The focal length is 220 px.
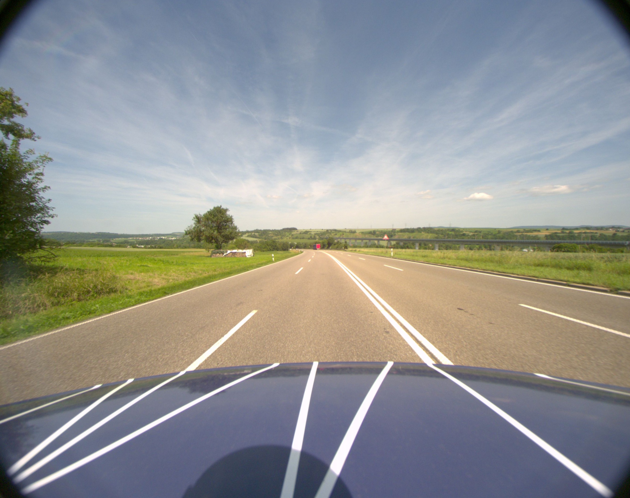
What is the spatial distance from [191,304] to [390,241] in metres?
29.6

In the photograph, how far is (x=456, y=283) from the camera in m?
9.28

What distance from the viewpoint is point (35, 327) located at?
16.5ft

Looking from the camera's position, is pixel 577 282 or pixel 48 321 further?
pixel 577 282

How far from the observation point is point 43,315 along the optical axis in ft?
19.7

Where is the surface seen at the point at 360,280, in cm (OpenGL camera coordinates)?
(213, -141, -1056)

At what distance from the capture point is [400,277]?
11289 millimetres

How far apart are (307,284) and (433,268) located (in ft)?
32.0

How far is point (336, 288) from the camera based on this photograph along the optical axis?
8.88m

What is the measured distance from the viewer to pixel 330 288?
8822 mm

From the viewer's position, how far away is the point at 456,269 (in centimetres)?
1338

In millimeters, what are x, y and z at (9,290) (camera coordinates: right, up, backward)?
(-8436, -1066, -6087)

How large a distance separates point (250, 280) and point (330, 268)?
672cm

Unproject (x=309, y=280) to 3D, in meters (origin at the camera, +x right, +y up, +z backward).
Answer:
(-0.35, -1.47, -11.44)

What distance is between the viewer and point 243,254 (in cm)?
4613

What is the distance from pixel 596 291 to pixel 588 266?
3.14m

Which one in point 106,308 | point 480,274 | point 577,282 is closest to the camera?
point 106,308

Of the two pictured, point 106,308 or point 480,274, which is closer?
point 106,308

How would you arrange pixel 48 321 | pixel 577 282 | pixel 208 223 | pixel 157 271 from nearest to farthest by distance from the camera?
pixel 48 321 → pixel 577 282 → pixel 157 271 → pixel 208 223

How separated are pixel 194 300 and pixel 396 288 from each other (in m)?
7.42

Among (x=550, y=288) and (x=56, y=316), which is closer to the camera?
(x=56, y=316)

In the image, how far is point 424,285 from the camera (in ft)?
29.7

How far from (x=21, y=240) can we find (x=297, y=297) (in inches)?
333
